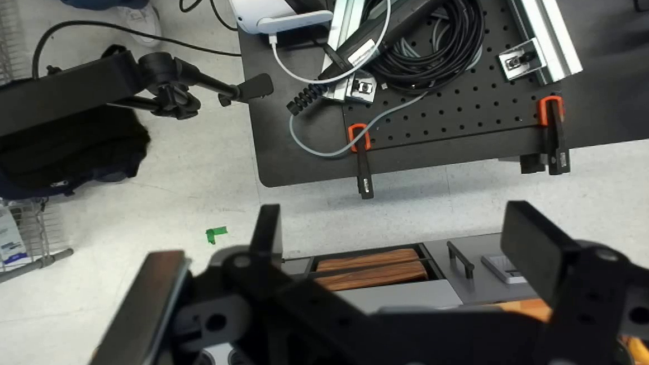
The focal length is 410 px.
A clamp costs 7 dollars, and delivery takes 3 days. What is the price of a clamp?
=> A clamp costs 7 dollars.
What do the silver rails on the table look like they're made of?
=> They look like they're made of metal, probably aluminium.
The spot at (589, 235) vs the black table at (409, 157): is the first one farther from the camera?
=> Yes
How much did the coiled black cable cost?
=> I can't tell from the photo.
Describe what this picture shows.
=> It's a view from above of a workspace with a dark table holding cables, metal rails and clamps, a pale floor, and dark gripper parts in the foreground.
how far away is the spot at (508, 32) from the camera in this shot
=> 21.9 inches
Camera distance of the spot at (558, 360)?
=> 2.9 inches
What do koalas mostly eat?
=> Koalas mostly eat eucalyptus leaves.
